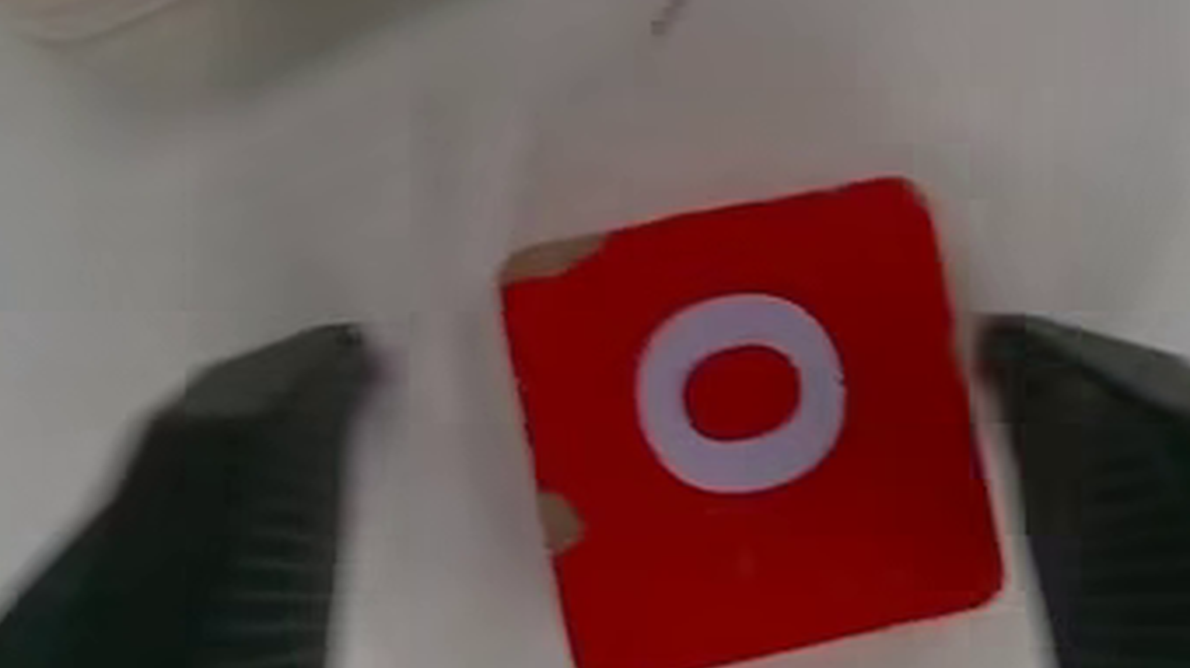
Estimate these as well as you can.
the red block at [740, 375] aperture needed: 1.3 inches
